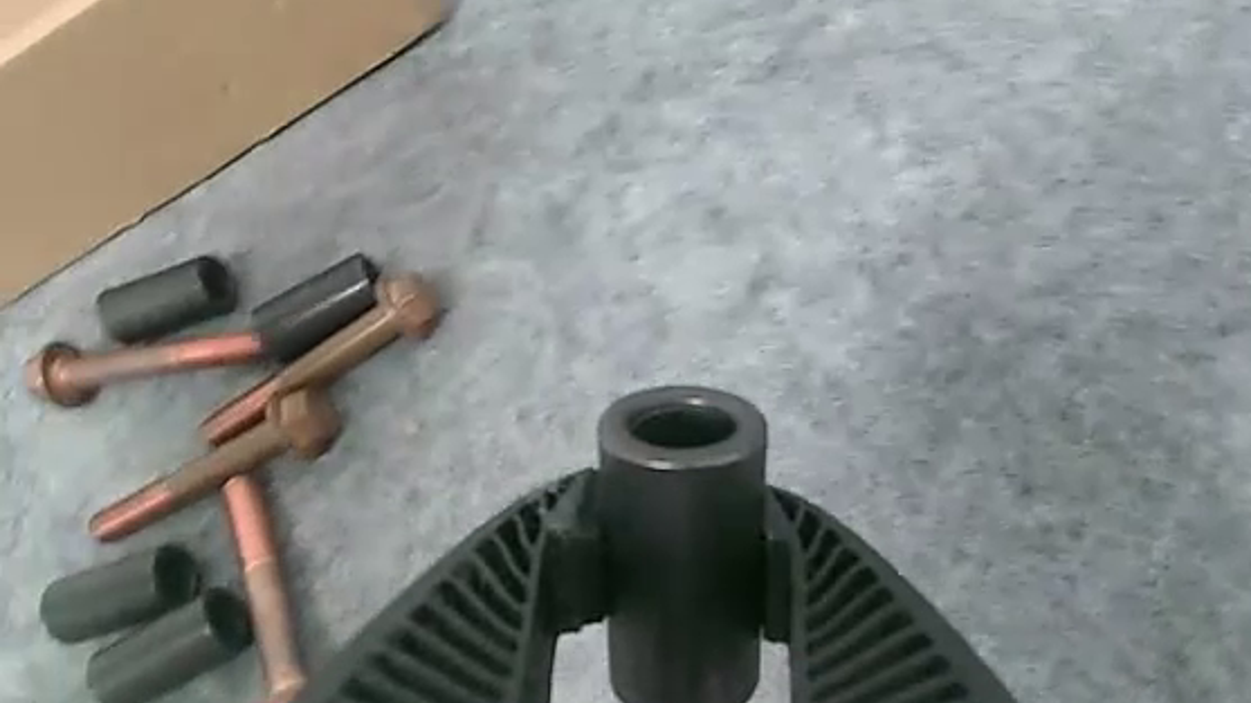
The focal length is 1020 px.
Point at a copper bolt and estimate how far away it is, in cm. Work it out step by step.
Pixel: (302, 421)
Edges: (104, 507), (335, 412)
Apparent span = sqrt((335 - 104)^2 + (507 - 412)^2) = 250 px
True span: about 6.9 cm
Distance from the camera = focal length * true span / apparent span = 1020 * 6.9 / 250 = 28.2 cm
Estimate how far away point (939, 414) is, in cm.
23.6
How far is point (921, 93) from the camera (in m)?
0.271
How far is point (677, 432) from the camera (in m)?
0.132
